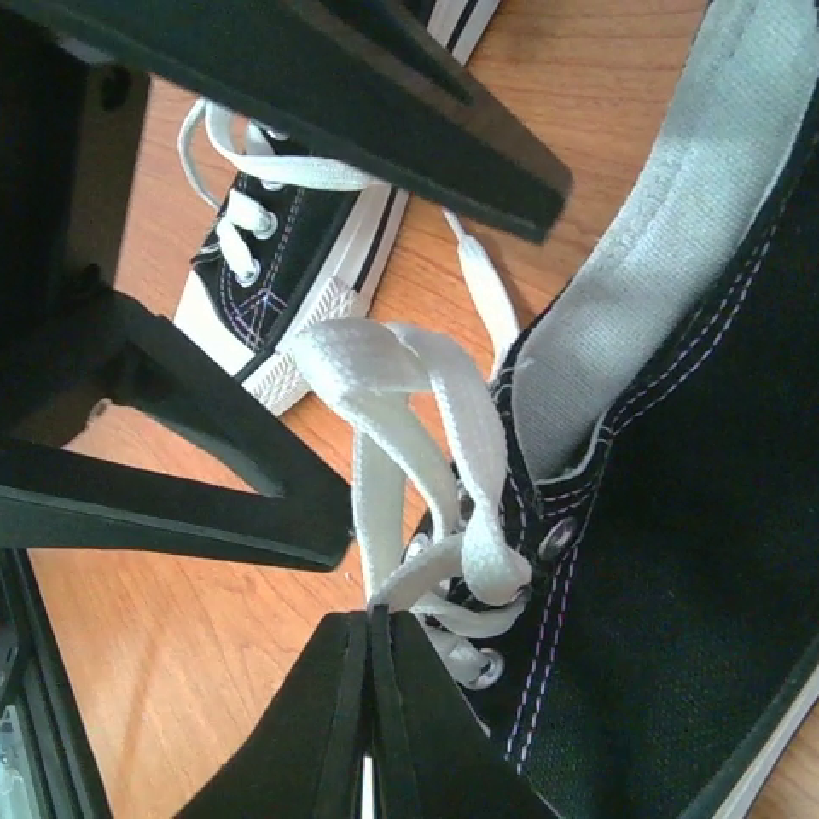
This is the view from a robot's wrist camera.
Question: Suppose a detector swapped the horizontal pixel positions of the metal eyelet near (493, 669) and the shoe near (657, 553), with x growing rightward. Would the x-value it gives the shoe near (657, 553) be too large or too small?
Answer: too small

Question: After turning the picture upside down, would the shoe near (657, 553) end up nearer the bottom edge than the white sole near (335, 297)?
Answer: no

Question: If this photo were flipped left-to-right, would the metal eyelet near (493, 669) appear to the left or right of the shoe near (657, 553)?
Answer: right

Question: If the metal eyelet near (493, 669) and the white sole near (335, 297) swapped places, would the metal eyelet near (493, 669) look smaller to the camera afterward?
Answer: yes

